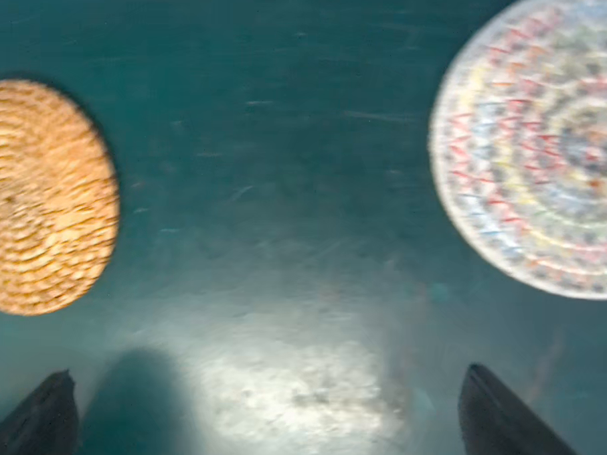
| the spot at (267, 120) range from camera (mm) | 186 |
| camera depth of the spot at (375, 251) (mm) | 196 |
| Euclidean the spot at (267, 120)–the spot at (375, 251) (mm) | 68 |
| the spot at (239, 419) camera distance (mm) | 225 |
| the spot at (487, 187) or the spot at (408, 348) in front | spot at (487, 187) |
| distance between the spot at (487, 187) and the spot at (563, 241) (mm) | 32 |
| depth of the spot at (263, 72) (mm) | 181 |
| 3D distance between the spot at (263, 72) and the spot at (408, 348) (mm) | 124 |
